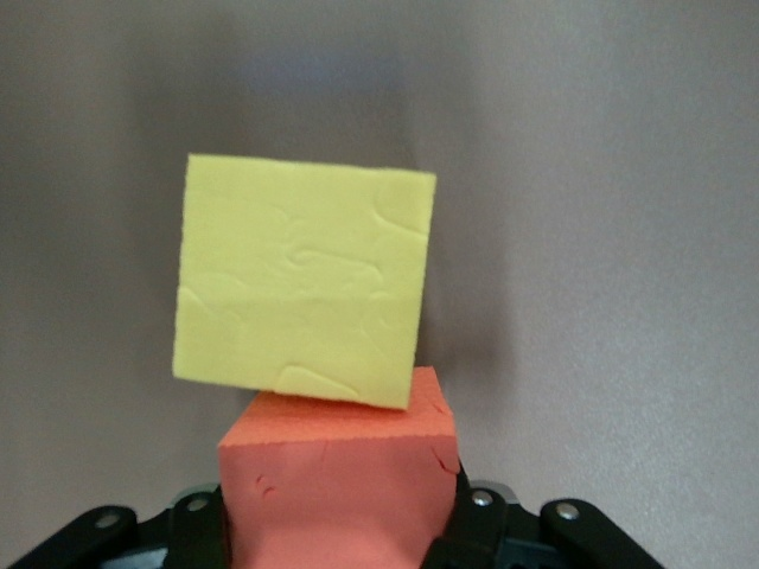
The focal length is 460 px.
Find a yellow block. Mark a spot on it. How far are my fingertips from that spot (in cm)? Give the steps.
Where the fingertips would meet: pixel (351, 453), depth ≈ 16.4 cm
Yellow block: pixel (304, 255), depth ≈ 11.4 cm
Ahead = object depth − fingertip depth = 11.4 − 16.4 = -5.0 cm
Right of the fingertips ≈ -0.9 cm
Down from the fingertips ≈ -6.7 cm
Total distance = √(ahead² + right² + down²) = √((-5.0)² + (-0.9)² + (-6.7)²) = 8.4 cm
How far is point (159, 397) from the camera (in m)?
0.199
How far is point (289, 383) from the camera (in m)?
0.117
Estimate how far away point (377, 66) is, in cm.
16.8
